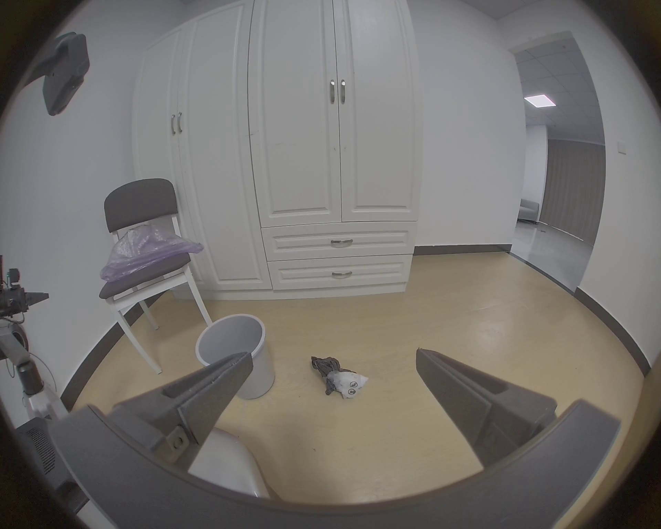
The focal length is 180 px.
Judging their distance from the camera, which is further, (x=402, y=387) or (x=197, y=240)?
(x=197, y=240)

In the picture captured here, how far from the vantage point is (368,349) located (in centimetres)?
71.0

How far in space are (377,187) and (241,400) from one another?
103.9 cm

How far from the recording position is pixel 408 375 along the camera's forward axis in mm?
574

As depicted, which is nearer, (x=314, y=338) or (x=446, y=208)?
(x=314, y=338)

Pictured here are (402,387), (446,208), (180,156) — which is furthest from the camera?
(446,208)

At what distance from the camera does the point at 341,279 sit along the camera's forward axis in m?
0.990

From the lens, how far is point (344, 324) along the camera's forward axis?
85.0 centimetres

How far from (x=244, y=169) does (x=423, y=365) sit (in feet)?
2.998

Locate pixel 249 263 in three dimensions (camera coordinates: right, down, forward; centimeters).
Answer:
(-44.4, -0.7, 92.6)

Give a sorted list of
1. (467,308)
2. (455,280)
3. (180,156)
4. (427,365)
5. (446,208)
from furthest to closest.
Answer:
(446,208) > (455,280) > (467,308) > (180,156) > (427,365)

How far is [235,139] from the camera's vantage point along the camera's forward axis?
2.120 ft

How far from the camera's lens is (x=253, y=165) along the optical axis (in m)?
0.707

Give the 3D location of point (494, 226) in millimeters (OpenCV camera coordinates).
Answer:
(1726, -412, 1449)

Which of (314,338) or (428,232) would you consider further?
(428,232)

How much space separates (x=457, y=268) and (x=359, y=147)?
1.237 meters

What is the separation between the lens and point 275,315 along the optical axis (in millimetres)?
926

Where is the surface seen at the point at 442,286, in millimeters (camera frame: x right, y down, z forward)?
(758, 145, 1088)

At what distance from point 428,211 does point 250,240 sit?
1396 millimetres

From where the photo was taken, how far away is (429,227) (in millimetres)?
1452

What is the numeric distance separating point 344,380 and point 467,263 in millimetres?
1529

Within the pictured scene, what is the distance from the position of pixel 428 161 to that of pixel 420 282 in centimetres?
96.7

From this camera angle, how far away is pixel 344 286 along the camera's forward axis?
1010mm
